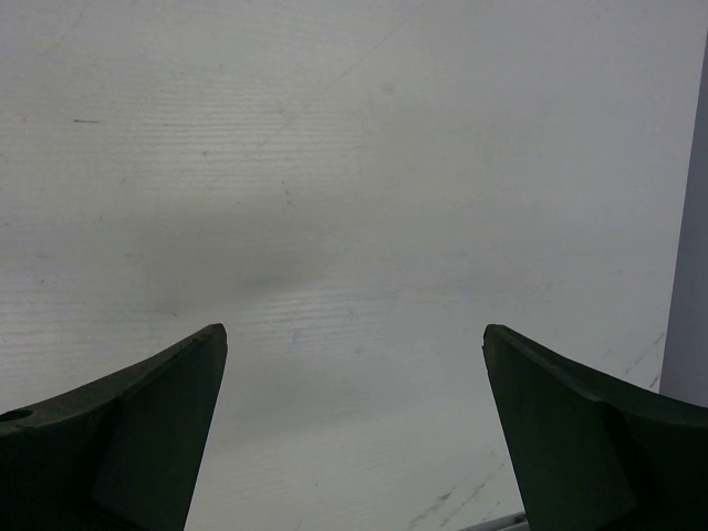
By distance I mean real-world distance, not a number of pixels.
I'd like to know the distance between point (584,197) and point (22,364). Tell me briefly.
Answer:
They're about 0.332 m apart.
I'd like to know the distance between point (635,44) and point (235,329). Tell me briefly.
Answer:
They're about 0.306 m apart.
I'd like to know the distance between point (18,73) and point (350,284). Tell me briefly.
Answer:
They're about 0.176 m apart.
